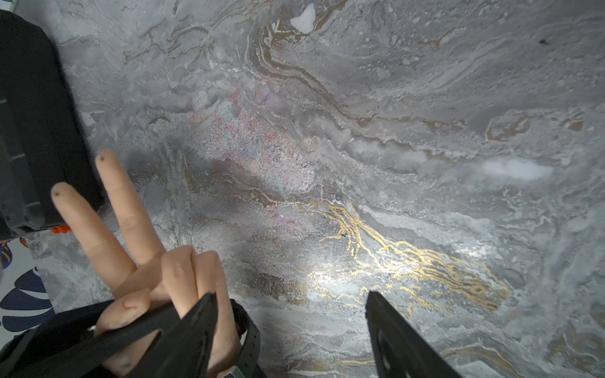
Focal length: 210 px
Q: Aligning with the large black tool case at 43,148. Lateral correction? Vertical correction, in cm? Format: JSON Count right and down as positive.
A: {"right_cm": -34.4, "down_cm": 0.0}
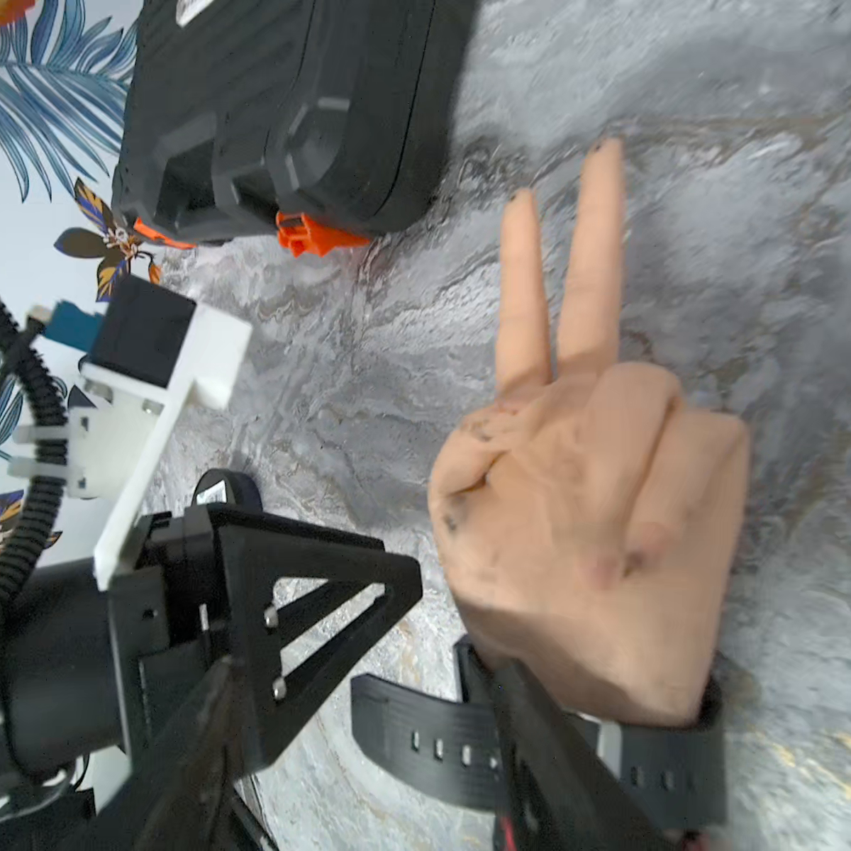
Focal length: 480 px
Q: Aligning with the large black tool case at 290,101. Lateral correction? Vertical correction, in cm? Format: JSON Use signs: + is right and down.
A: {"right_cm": -4.1, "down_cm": -11.2}
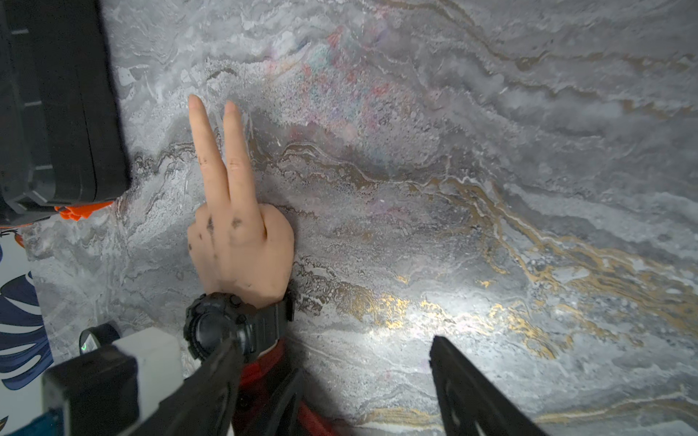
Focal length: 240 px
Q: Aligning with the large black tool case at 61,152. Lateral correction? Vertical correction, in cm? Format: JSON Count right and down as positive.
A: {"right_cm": -29.1, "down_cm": -2.8}
